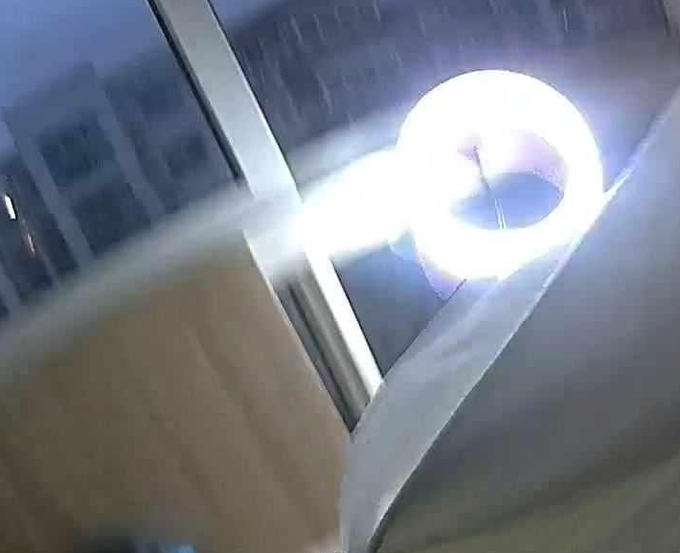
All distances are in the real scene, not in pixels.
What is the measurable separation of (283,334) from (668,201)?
0.61m

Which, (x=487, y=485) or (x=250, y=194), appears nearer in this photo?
(x=487, y=485)

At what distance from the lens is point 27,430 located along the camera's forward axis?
674 mm

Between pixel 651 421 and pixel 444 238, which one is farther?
pixel 444 238

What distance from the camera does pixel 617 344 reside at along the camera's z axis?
0.335 ft

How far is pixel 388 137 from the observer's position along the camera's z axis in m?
0.77

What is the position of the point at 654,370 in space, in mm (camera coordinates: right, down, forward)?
(61, 16, 103)

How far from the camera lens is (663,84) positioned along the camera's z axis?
82.4 centimetres

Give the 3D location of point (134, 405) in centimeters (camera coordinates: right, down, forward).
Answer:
(-25.5, 15.1, 68.5)

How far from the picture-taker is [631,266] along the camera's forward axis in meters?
0.10

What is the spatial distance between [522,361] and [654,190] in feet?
0.14

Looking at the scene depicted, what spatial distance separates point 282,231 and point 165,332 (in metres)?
0.19

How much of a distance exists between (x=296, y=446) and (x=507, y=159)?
487 mm

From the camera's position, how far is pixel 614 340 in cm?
10.2

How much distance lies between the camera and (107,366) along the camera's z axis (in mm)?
679

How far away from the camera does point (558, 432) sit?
0.339 ft

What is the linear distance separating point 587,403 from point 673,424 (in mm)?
23

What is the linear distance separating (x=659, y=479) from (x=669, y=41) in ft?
3.16

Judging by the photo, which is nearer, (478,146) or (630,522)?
(630,522)

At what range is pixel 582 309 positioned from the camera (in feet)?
0.33

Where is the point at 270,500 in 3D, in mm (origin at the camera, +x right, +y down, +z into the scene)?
(-91, 283, 708)
